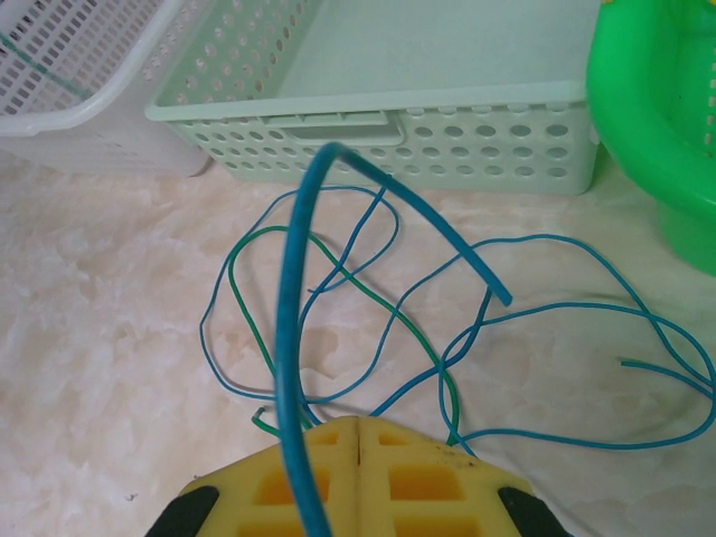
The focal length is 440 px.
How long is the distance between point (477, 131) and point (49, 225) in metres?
0.40

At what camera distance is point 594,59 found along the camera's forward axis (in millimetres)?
138

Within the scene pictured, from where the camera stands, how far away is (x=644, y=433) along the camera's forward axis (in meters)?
0.17

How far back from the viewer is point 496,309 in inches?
8.42

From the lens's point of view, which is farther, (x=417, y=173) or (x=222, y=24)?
(x=222, y=24)

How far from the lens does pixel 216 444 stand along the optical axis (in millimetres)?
237

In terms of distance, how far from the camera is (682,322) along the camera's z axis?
18.2cm

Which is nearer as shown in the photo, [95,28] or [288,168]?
[288,168]

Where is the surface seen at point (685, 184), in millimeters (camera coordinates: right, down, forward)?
(83, -23, 111)

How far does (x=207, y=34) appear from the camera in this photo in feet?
0.94

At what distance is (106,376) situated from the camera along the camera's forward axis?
290 mm

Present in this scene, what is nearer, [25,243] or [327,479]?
[327,479]

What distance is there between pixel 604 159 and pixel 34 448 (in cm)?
38.6

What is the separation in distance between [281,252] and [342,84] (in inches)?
5.65

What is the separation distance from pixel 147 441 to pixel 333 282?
0.14 meters

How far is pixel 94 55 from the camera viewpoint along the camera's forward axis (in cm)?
44.9

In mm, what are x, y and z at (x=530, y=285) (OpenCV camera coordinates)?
(84, 6, 213)
